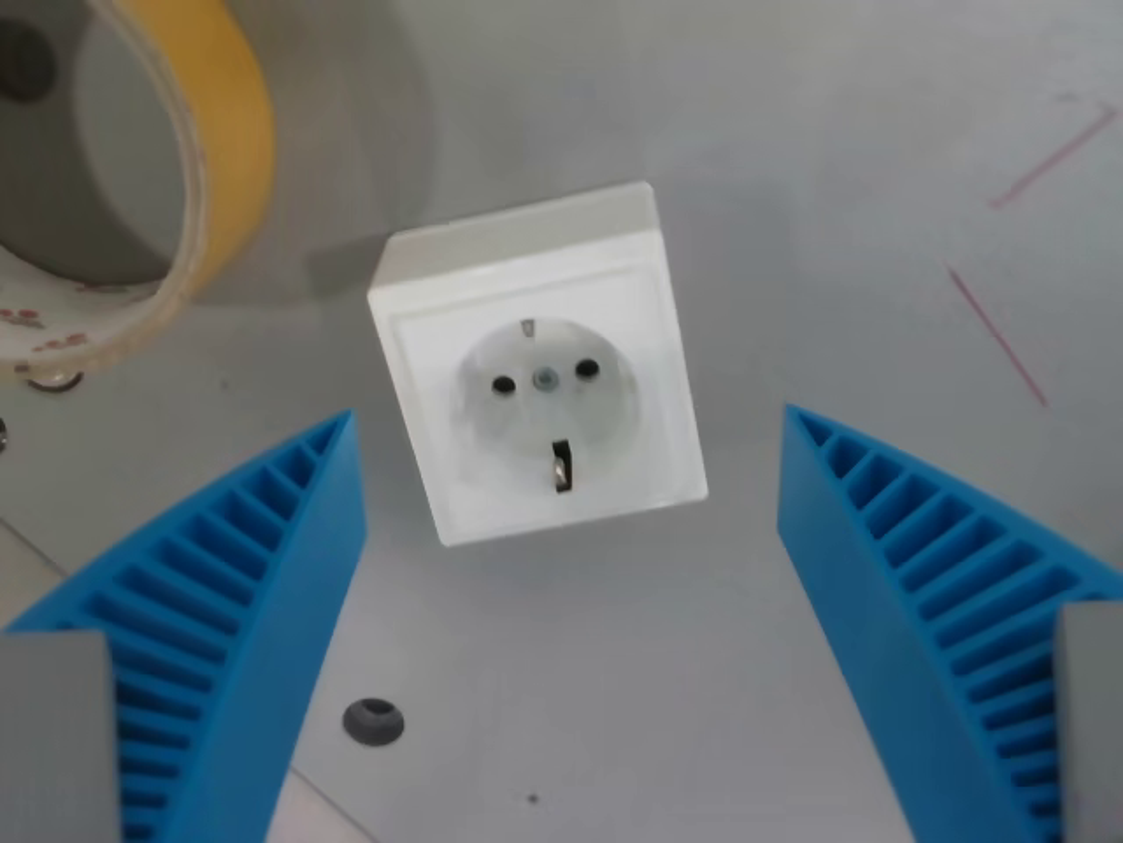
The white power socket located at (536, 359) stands 49 mm high.
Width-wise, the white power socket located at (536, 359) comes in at 60 mm.
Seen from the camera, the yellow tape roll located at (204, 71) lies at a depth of 208 mm.
